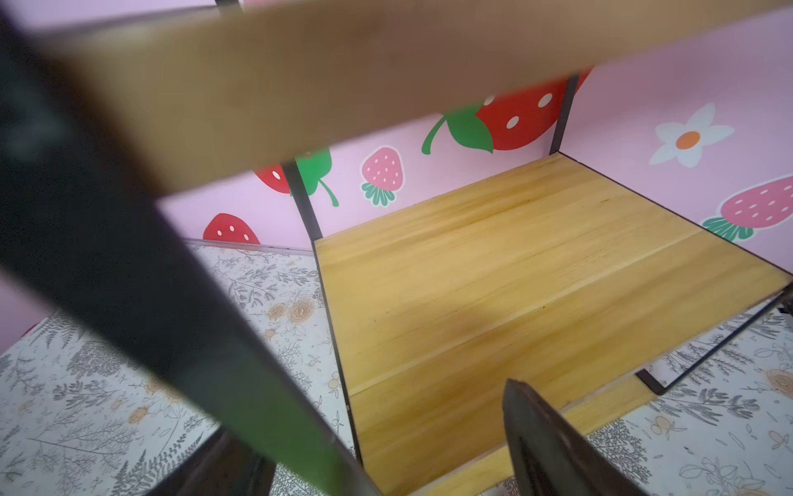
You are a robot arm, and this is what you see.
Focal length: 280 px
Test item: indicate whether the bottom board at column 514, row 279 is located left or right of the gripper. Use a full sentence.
Aligning the TCP with the bottom board at column 514, row 279 requires a shift to the right.
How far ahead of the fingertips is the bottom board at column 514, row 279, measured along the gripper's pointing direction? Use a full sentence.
The approach depth from the fingertips to the bottom board at column 514, row 279 is about 114 millimeters.
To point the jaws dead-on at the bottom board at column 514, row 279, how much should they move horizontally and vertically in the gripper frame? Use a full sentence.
Move the gripper 92 millimeters to the right and 29 millimeters down.
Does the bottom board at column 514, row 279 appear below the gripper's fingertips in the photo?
No.
